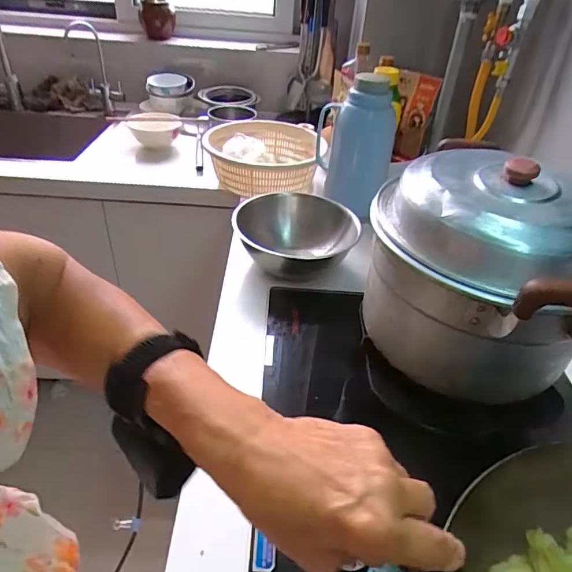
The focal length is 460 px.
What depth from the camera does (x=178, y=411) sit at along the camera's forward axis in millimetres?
258

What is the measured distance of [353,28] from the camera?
152.2cm

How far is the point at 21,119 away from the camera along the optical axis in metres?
1.470

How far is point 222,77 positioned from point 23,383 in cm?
159.8

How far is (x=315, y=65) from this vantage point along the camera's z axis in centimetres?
156.8

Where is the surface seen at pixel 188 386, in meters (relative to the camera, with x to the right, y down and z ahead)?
(-0.058, 0.059, 0.269)

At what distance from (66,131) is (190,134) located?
1.416 feet

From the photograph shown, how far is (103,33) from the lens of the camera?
1.449m

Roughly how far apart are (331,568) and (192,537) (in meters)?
0.270

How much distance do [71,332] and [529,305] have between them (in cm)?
33.9

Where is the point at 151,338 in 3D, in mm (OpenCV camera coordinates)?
(-90, 35, 304)

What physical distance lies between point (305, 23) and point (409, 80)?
0.454 metres

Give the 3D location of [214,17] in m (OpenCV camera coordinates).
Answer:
(-0.229, -0.856, 1.458)

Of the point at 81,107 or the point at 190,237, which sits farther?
the point at 81,107

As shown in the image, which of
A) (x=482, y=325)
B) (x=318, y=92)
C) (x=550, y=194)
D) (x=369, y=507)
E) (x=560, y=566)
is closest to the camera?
(x=369, y=507)

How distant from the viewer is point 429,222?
0.450 meters

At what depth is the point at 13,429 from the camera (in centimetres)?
26.1

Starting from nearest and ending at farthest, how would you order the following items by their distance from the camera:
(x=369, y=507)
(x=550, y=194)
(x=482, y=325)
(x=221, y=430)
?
(x=369, y=507) < (x=221, y=430) < (x=482, y=325) < (x=550, y=194)

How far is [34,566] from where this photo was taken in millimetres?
294

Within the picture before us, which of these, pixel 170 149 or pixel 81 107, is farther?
pixel 81 107

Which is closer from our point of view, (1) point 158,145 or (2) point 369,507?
(2) point 369,507

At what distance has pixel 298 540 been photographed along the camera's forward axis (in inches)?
8.83

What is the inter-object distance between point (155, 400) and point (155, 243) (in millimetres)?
951
